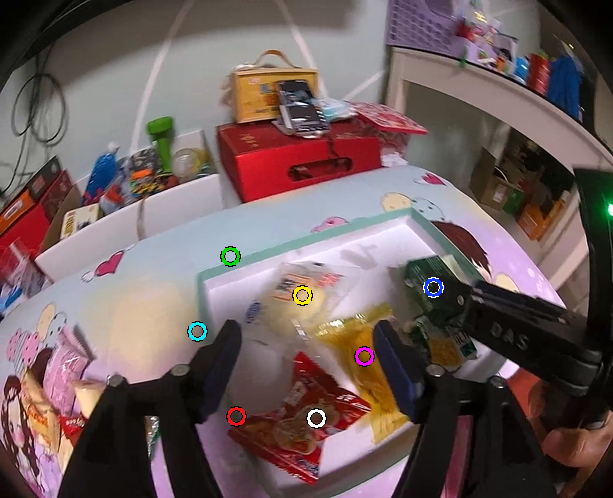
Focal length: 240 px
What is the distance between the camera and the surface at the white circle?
It's roughly 13 centimetres from the lens.
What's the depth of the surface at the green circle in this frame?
Roughly 28 centimetres.
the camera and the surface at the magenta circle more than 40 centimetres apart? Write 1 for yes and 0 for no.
0
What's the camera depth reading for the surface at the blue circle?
The depth is 19 centimetres.
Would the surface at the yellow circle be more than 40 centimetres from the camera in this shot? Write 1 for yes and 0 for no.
0
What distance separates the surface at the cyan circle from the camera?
It's roughly 21 centimetres from the lens.
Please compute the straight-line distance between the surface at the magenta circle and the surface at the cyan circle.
roughly 16 centimetres
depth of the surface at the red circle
It's 16 centimetres away.
